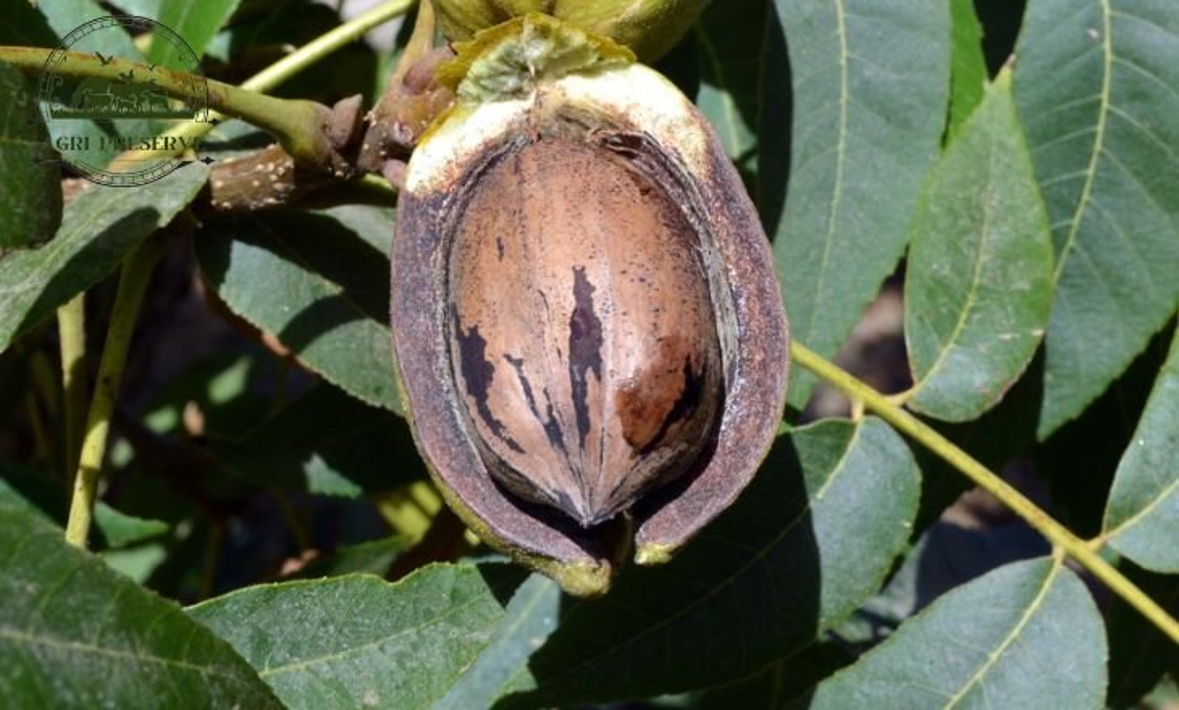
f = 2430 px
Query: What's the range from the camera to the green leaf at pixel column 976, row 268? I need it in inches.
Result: 10.7 in
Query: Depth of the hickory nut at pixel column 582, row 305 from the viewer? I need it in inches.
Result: 9.3 in
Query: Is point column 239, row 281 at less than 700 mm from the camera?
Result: Yes
